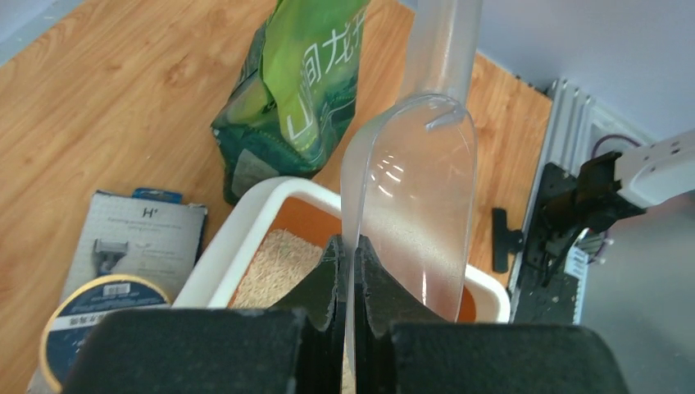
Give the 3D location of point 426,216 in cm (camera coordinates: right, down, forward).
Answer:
(3.3, 0.7, 15.9)

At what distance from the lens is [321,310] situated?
0.074 metres

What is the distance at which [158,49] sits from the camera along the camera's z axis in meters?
0.477

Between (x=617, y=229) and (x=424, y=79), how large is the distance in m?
0.655

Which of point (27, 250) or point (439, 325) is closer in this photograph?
point (439, 325)

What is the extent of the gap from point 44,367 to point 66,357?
1.5 centimetres

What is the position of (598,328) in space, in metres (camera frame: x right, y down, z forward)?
(0.378, 0.198, 0.541)

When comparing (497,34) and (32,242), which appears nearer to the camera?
(32,242)

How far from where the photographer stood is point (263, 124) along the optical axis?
0.985ft

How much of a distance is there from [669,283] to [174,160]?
0.820 m

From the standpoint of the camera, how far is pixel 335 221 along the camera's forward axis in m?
0.331

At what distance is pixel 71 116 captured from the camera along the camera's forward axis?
0.418m

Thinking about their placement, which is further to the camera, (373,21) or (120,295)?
(373,21)

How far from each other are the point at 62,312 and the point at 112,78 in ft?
0.980

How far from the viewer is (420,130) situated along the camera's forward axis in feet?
0.478

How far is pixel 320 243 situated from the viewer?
0.415 metres

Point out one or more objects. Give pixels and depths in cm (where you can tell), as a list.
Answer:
- scoop wall (418, 205): 15.8 cm
- round tin (106, 312)
- grey box (139, 230): 37.2 cm

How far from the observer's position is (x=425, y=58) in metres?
0.144
